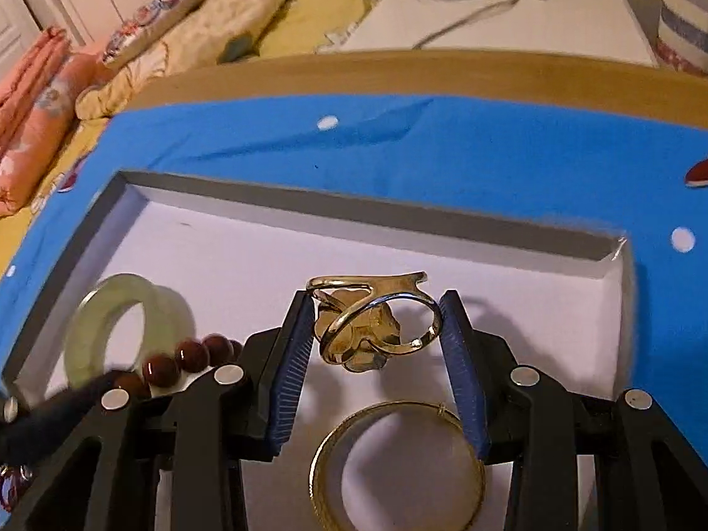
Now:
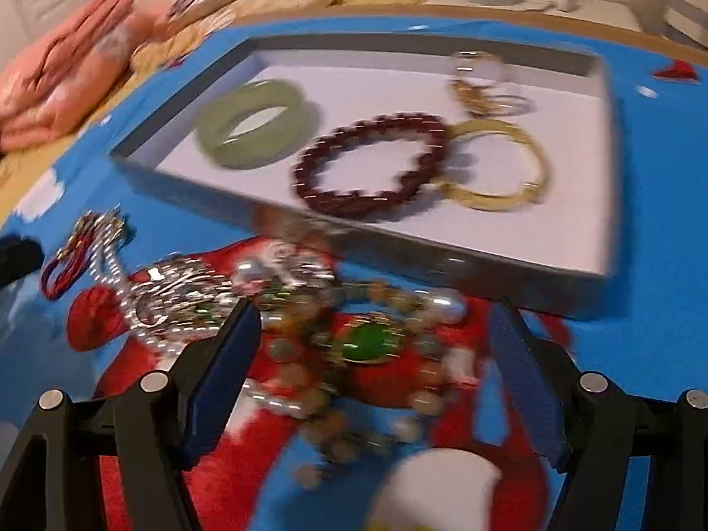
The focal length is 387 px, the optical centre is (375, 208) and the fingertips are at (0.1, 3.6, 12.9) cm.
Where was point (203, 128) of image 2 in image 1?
[69, 352]
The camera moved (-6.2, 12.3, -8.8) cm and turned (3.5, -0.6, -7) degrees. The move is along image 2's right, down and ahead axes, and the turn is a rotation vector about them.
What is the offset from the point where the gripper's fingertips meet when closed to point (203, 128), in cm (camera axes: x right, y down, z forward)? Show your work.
Same point in image 1: (69, 352)
Lens distortion: too large to triangulate
Estimated depth ≈ 24.2 cm
Right of the camera ≈ -11.7 cm
Down from the camera ≈ -5.5 cm
Offset = (right, down, depth) - fingertips = (-11.7, -5.5, 24.2) - (0.1, 3.6, 12.9) = (-11.8, -9.1, 11.3) cm
Is that point where the fingertips would close? no
